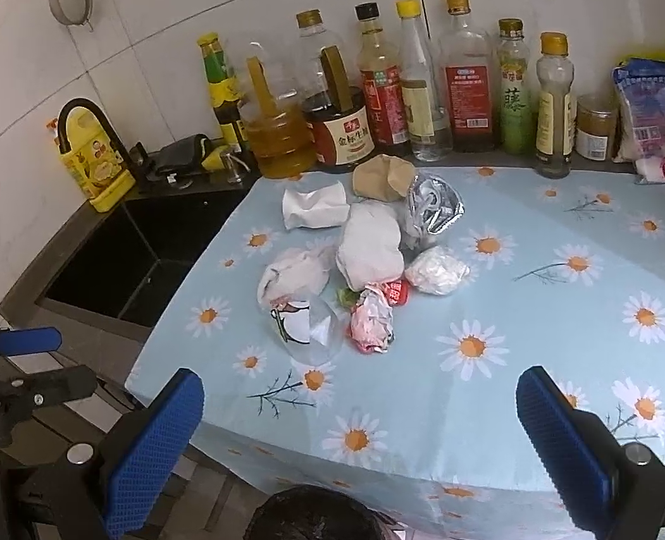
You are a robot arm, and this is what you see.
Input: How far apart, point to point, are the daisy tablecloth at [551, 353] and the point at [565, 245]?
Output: 14.5cm
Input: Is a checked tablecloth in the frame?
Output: nope
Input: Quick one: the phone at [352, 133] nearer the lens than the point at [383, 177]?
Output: not found
